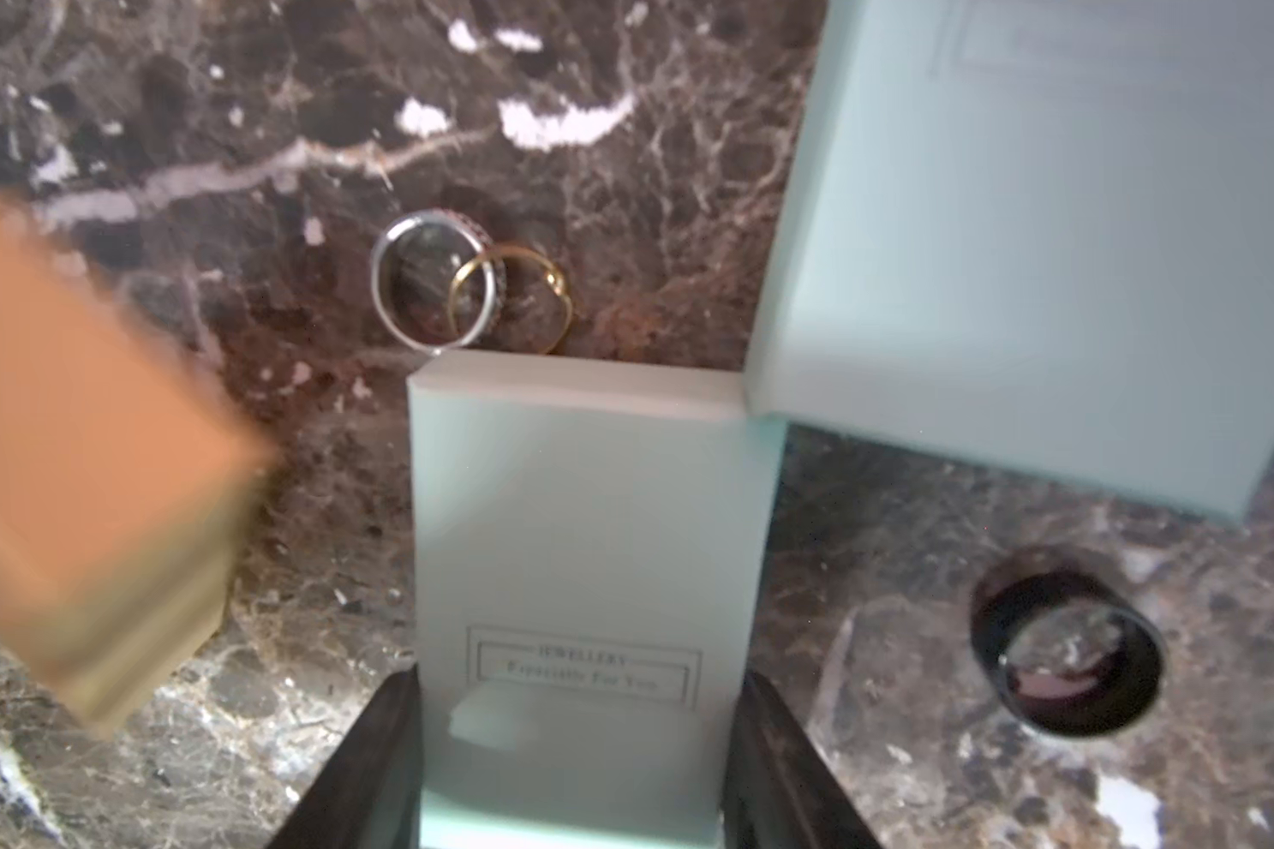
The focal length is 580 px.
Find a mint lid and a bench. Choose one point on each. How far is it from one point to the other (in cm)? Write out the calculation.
Mint lid: at (593, 516), depth ≈ 8.0 cm
Bench: at (113, 14), depth ≈ 10.1 cm
Offset across the image ≈ 11.4 cm
Depth offset = 10.1 - 8.0 = 2.1 cm
Straight-line distance = √(offset across the image² + depth offset²) = √(11.4² + 2.1²) = 11.6 cm
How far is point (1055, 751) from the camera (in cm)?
9.7
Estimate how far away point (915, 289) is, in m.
0.060
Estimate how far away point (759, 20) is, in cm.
8.4
